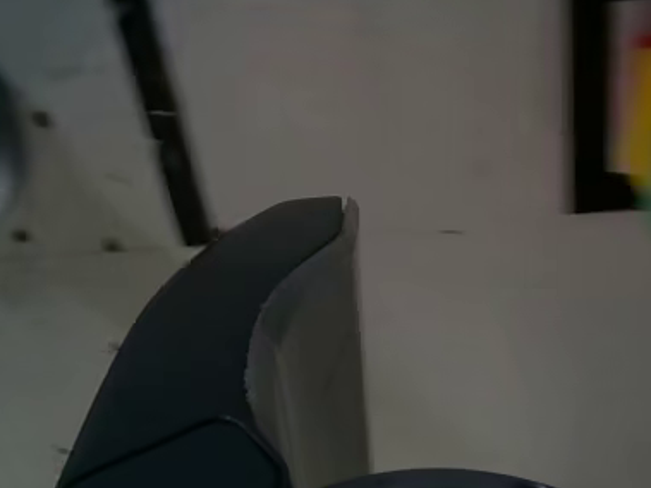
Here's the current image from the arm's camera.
(1) Which object lies further away from the lens, pixel (x=437, y=0) or pixel (x=514, y=335)?
Solution: pixel (x=514, y=335)
(2) From pixel (x=24, y=439), how far is pixel (x=184, y=6)? Report lengths in cm. Round it. Leave out the unit.
Solution: 30
(3) In this picture, how far from the camera is pixel (x=184, y=6)? Report lengths in cm. Round it. Leave out the unit.
Solution: 29
(4) How far does pixel (x=24, y=439) lie from the point of view of this shot? Report lengths in cm. Round it. Leave out the unit.
Solution: 44
(5) Camera-to-pixel (x=406, y=454) range? Report lengths in cm. Round it. Leave out the unit.
Solution: 38
(6) depth from camera for pixel (x=631, y=253)
Report lengths in cm. Round it. Leave out the unit.
Solution: 30
(7) What's the straight distance from pixel (x=514, y=377) over to pixel (x=437, y=0)? Report lengths in cm. Round it. Leave out the unit.
Solution: 19
